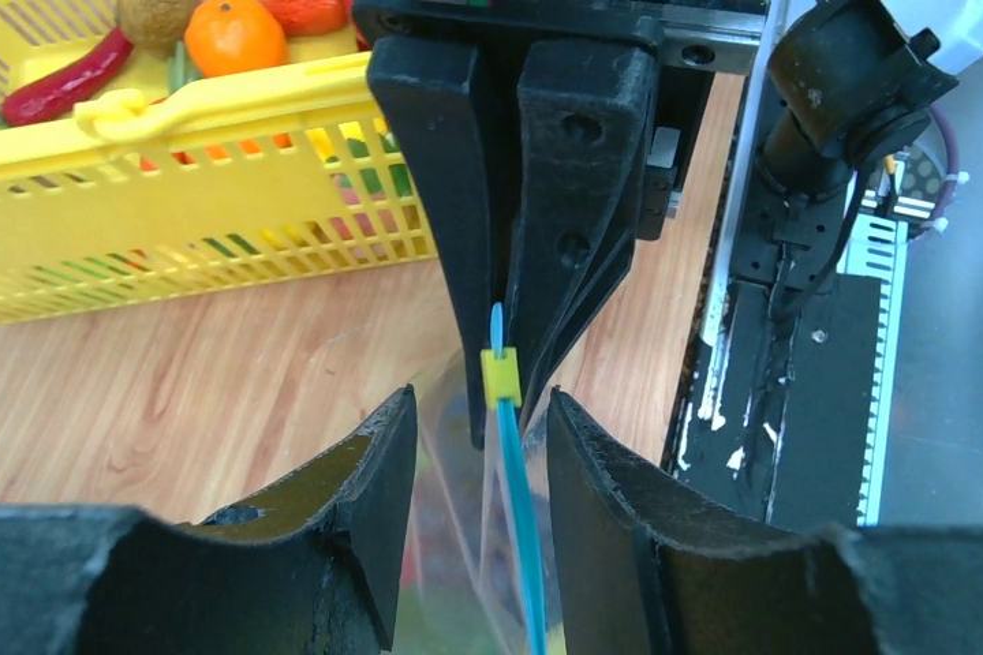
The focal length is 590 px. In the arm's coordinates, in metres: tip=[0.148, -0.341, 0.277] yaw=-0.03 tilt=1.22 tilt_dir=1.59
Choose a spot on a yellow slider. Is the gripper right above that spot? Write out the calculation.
Yellow slider: at (500, 375)
Spot straight below the gripper: (484, 407)
Error right in the image ≈ 0.004 m
Error up in the image ≈ 0.007 m
Image right, in the arm's axes = (cos(yaw), sin(yaw)) = (cos(-0.03), sin(-0.03)) = (1.000, -0.030)
Image up, in the arm's axes = (-sin(yaw), cos(yaw)) = (0.030, 1.000)
Move = error right · image right + error up · image up = 0.004 · (1.000, -0.030) + 0.007 · (0.030, 1.000) = (0.004, 0.007) m
New position = tip + move = (0.148, -0.341) + (0.004, 0.007) = (0.152, -0.334) m
Length of the move = √(0.004² + 0.007²) = 0.008 m
Lined up (within 0.02 m)? 0.008 < 0.02, so yes
